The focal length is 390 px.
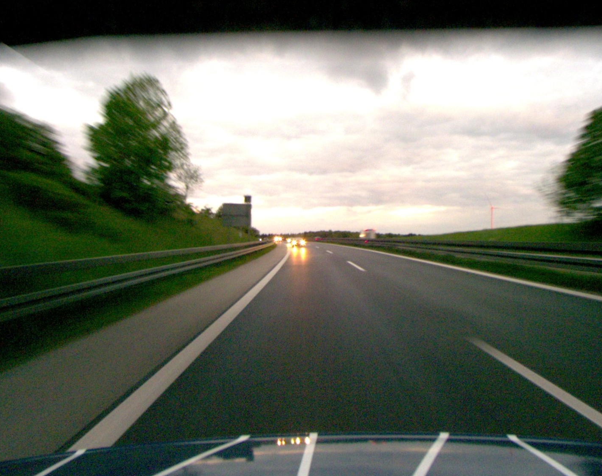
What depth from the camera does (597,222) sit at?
33.4m

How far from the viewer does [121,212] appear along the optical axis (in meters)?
25.1

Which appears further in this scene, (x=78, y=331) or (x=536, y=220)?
(x=536, y=220)

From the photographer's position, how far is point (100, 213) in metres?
20.6

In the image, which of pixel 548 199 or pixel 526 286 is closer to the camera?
pixel 526 286

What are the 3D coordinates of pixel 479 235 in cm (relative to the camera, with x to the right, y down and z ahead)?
(2531, -34, 5406)

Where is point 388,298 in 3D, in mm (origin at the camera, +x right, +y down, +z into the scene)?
(2207, 1536, 9717)

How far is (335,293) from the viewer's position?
1089 centimetres

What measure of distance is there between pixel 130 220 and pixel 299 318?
2050 cm

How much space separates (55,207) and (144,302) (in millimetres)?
9974

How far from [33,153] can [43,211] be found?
962cm

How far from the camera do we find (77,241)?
1594cm

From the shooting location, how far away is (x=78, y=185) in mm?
21590

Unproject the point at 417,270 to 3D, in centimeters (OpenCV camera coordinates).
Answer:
(491, 137, 1608)

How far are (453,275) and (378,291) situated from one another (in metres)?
4.36

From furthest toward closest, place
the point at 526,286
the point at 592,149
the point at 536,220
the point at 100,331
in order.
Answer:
the point at 536,220 → the point at 592,149 → the point at 526,286 → the point at 100,331

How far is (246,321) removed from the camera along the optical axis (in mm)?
7764

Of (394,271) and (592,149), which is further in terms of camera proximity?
(592,149)

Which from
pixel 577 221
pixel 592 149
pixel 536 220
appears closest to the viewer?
pixel 592 149

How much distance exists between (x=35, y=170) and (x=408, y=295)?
19.3 m

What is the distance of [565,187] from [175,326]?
38.2 meters

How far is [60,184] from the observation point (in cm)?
1994

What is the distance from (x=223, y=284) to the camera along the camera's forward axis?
46.3ft
